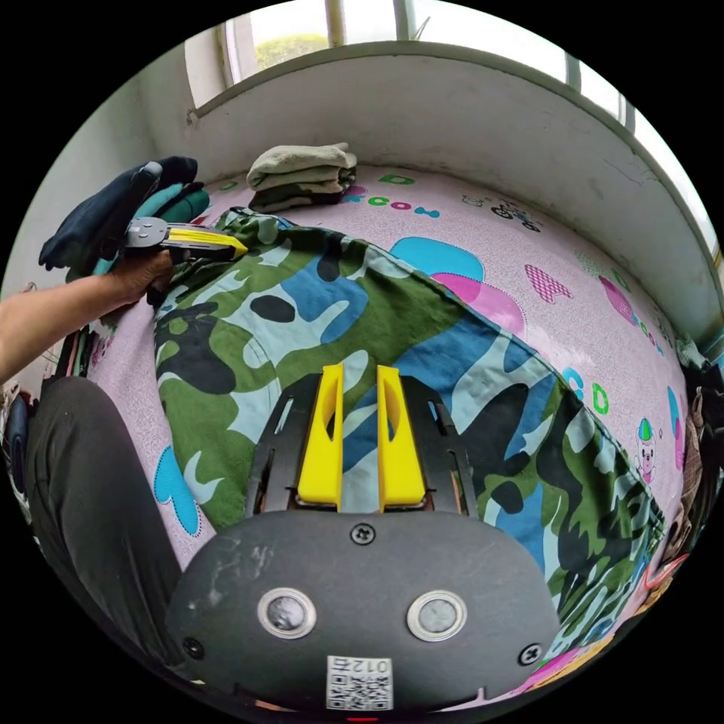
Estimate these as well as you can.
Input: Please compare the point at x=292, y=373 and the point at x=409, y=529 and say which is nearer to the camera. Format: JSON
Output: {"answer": "point at x=409, y=529"}
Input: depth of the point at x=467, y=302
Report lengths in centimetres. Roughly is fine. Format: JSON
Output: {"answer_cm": 26}
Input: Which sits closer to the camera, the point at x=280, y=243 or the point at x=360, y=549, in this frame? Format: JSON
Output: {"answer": "point at x=360, y=549"}
